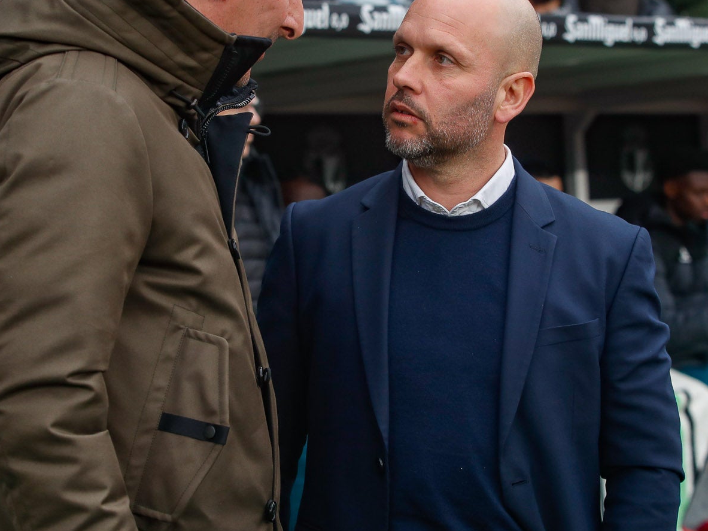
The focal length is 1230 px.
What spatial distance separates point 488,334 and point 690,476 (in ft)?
11.9

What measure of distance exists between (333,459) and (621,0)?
5234mm

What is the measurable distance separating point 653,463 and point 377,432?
1.48 ft

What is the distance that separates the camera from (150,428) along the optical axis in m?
1.53

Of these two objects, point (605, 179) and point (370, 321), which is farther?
point (605, 179)

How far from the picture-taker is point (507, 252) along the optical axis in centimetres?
204

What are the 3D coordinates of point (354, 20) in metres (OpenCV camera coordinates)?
(0.00, -0.89, 4.47)

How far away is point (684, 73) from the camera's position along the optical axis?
6.79 m

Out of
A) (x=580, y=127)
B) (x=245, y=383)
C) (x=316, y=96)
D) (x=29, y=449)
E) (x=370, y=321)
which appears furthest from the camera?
(x=580, y=127)

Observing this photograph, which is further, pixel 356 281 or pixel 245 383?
pixel 356 281

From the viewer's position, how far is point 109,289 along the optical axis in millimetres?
1425

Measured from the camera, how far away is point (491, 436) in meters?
1.97

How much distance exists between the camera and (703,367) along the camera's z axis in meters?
5.82

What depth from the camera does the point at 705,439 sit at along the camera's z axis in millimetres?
5404

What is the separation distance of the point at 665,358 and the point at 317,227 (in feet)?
2.07

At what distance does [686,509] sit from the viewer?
5436 millimetres

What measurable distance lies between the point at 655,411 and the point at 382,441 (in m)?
0.45

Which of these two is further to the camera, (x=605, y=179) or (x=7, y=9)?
(x=605, y=179)

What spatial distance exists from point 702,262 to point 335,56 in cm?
204

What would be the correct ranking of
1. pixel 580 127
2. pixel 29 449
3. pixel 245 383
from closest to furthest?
pixel 29 449 < pixel 245 383 < pixel 580 127

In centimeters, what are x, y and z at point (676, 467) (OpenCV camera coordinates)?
(53, 33, 206)

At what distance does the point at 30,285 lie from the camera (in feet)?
4.54

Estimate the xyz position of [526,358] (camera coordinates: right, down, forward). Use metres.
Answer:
(0.27, 0.15, 1.96)
